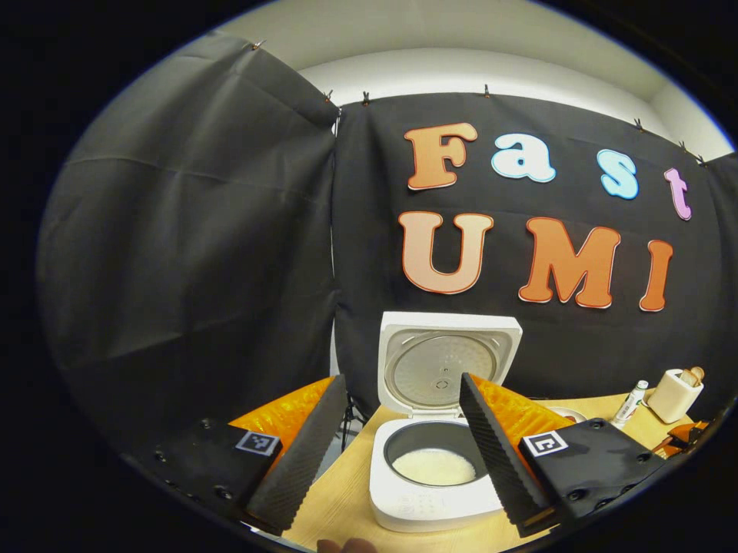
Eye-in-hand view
Give the 3D distance separating the surface at (247, 352) and the surface at (437, 289). A rough figure will do.
Answer:
62 cm
How much distance separates the camera from the surface at (247, 352)? A rough figure will do.
Answer:
58 cm
How much extra distance from the camera does the surface at (241, 364) have compared with the surface at (191, 271)? A rough figure will do.
Answer:
14 cm
Say the depth of the surface at (409, 127). A rough figure will do.
Answer:
74 cm
Estimate how far from the lens the surface at (437, 289) is. A rough figure will do.
Answer:
78 cm
is the surface at (393, 120) closer than 50 cm to the camera
(yes/no)
Answer:
no
How far back from the lens is the surface at (596, 277)? A rough figure will do.
Answer:
52 cm
Now find how far the surface at (393, 120) is from the surface at (191, 271). A rough figure will do.
Answer:
87 cm
